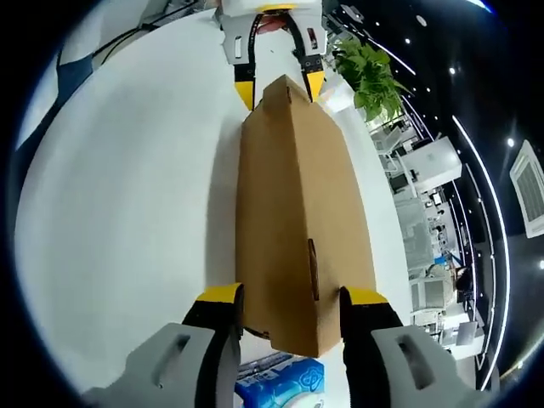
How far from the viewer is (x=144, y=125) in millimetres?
156

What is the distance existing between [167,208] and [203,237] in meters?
0.050

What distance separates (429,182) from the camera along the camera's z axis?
377.8 centimetres

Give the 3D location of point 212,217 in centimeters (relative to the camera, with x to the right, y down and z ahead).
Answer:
(-7.9, 1.0, 19.1)

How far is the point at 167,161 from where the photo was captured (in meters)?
0.170

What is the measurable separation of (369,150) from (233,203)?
86.3 centimetres

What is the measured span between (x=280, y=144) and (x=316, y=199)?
0.068 m

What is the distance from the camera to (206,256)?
0.171 m

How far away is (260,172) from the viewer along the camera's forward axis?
18.6cm

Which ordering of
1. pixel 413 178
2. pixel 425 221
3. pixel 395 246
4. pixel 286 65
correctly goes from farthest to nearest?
pixel 413 178 > pixel 425 221 > pixel 395 246 > pixel 286 65

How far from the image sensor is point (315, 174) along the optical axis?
154 millimetres

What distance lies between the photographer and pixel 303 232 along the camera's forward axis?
12.4cm

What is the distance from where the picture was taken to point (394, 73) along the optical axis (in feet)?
11.772

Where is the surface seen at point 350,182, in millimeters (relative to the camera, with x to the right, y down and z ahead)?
(85, -33, 212)

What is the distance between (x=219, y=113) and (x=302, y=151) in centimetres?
18.0

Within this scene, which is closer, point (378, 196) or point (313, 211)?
point (313, 211)

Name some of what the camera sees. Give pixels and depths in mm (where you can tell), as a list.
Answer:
- blue tissue pack [280,384]
- potted plant [370,72]: 433 mm

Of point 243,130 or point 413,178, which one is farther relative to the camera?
point 413,178
